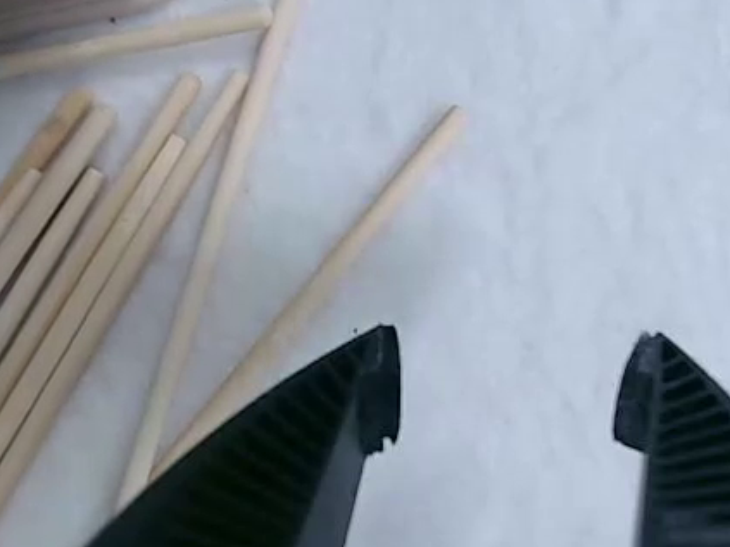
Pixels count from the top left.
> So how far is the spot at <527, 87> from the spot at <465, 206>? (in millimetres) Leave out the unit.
37
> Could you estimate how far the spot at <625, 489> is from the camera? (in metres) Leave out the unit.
0.193
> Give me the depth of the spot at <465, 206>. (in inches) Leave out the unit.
8.0
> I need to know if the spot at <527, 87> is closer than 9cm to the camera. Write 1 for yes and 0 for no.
0
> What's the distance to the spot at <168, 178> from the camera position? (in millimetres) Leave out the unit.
202
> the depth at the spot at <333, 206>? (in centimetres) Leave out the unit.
20.3
